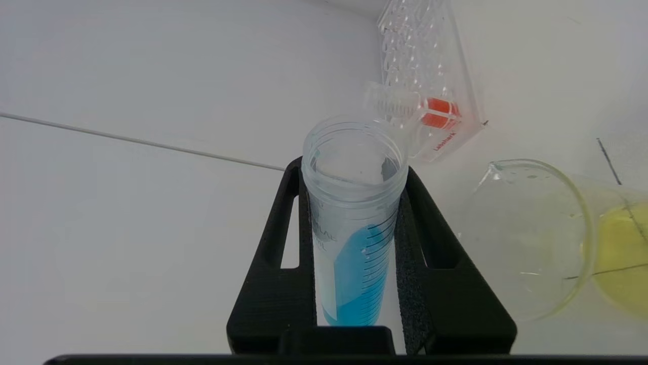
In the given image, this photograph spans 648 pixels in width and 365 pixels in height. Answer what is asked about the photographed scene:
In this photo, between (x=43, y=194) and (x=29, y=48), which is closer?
(x=43, y=194)

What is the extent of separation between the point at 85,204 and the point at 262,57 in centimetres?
31.9

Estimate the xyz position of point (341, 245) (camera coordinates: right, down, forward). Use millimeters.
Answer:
(8, 23, 116)

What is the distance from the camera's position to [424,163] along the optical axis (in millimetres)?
419

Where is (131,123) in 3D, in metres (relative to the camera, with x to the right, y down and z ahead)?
(-0.235, -0.070, 0.403)

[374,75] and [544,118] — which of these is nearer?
[544,118]

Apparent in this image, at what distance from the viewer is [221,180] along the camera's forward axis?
412 mm

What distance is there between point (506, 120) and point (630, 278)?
6.25 inches

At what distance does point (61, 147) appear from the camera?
36.7 centimetres

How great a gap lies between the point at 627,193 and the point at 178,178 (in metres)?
0.417

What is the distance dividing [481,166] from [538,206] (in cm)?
12.6

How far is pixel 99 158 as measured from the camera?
375 millimetres

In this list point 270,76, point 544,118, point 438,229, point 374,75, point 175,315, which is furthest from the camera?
point 374,75

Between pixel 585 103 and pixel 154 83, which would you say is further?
pixel 154 83

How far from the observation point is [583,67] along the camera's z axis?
0.247 m

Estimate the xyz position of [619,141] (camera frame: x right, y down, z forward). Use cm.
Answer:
(20.3, -2.6, 22.0)

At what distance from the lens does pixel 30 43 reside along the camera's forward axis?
406 millimetres

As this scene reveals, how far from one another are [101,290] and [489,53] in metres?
0.469

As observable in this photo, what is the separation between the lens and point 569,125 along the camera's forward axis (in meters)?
0.250

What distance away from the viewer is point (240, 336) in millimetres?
64

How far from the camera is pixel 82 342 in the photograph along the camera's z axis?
305 mm

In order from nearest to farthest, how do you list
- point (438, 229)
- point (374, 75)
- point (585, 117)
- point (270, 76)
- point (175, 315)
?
point (438, 229) → point (585, 117) → point (175, 315) → point (270, 76) → point (374, 75)

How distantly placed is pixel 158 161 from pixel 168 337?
0.198 metres
